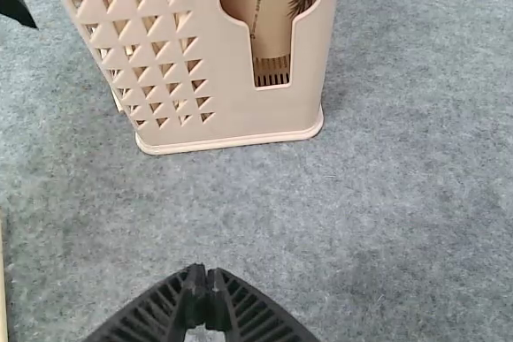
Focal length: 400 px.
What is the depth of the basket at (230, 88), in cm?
24.7
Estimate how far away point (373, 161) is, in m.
0.283
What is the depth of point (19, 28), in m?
0.393
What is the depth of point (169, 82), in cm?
24.3
